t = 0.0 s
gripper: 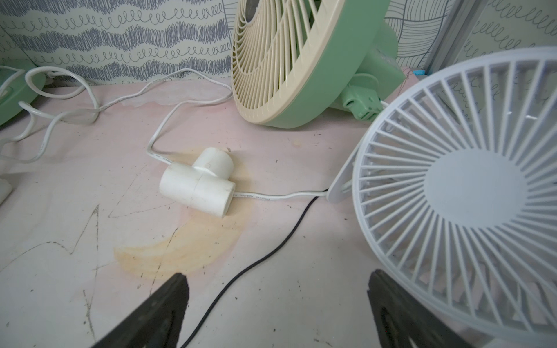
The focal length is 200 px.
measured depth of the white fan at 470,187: 10 cm
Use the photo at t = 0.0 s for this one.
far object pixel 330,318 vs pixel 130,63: pixel 130,63
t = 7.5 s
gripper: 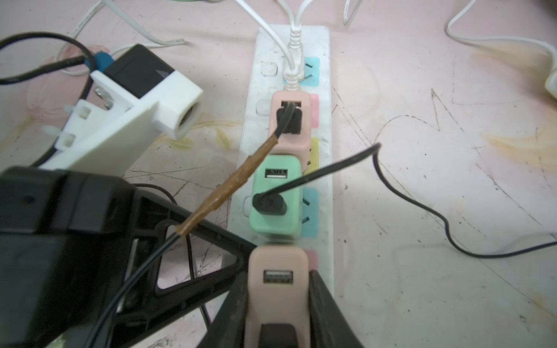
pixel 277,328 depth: 7 cm
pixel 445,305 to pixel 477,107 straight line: 19 cm
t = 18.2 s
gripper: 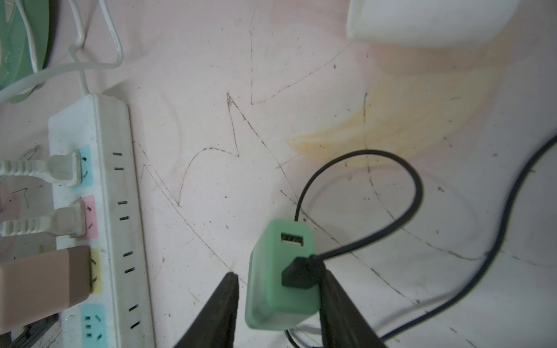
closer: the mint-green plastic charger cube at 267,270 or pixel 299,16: the mint-green plastic charger cube at 267,270
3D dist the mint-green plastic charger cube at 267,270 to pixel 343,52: 13 cm
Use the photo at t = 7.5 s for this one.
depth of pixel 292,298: 8 cm
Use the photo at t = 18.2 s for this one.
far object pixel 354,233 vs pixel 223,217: pixel 223,217
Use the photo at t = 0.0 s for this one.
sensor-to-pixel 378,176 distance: 14 cm
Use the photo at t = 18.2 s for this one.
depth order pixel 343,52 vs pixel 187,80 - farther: pixel 187,80
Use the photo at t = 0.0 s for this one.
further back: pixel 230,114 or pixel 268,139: pixel 230,114
